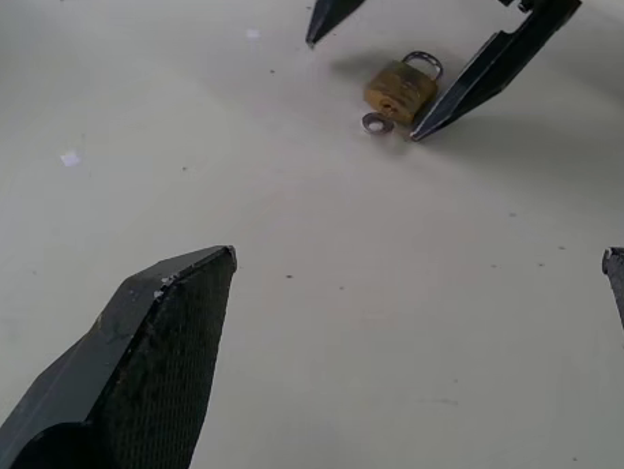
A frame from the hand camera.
the padlock at 402,90 - width (cm) ... 2.3
the padlock at 402,90 observed depth (cm) ... 22.3
